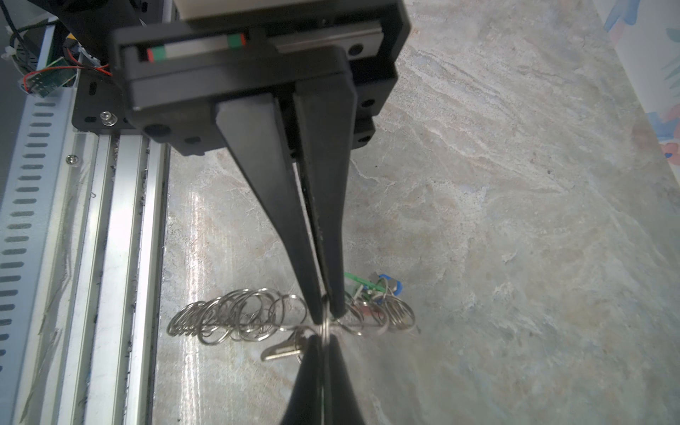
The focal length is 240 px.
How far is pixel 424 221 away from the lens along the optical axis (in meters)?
0.278

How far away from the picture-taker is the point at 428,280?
261 millimetres

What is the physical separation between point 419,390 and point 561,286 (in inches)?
8.34

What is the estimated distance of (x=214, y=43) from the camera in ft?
0.254

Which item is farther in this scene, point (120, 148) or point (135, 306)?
point (120, 148)

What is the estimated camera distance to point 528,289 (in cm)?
27.6

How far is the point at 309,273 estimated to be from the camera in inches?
3.40

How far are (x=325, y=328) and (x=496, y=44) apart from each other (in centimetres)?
48.6

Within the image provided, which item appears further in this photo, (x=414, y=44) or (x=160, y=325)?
(x=414, y=44)

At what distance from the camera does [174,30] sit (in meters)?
0.076

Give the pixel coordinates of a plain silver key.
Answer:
(282, 351)

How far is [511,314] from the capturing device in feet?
0.870

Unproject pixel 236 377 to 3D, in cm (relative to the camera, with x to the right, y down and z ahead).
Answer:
(-7.5, 13.8, 21.3)

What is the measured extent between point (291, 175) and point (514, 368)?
319mm

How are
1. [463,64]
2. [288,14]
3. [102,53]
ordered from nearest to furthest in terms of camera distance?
[288,14], [102,53], [463,64]

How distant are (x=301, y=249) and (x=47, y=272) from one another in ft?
0.891

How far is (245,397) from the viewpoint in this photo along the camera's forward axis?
0.210m

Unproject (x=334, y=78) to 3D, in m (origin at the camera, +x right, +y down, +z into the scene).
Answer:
(0.004, -0.041, 0.078)
